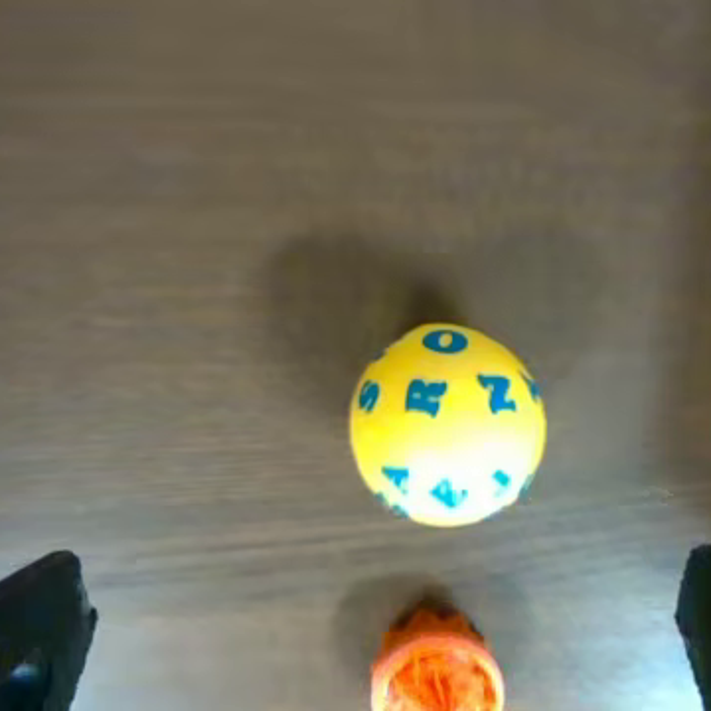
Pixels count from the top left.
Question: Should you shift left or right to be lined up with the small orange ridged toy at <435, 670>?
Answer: right

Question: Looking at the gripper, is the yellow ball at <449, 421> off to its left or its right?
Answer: right

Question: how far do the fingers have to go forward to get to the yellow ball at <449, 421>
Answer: 0.092 metres

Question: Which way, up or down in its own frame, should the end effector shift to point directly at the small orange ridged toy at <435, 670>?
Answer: down

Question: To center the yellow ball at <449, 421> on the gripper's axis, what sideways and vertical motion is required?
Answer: 0.018 metres to the right; 0.029 metres down

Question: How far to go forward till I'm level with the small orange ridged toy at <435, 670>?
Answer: 0.097 metres

